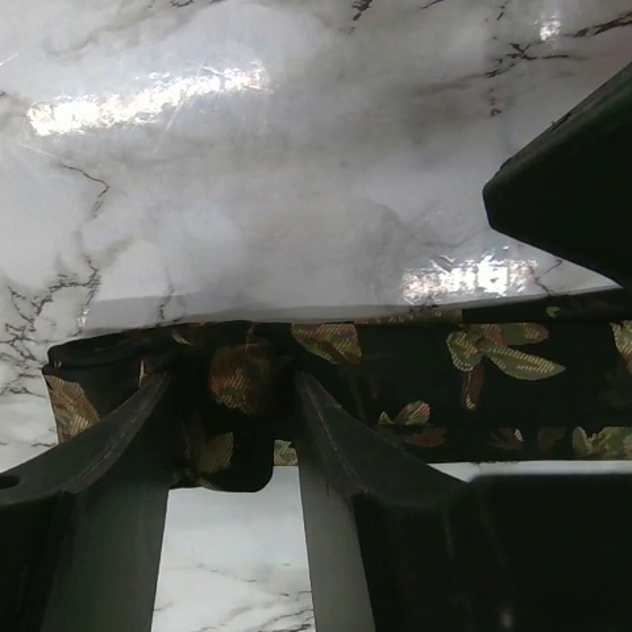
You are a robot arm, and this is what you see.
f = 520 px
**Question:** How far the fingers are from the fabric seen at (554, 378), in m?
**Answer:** About 0.094 meters straight-line.

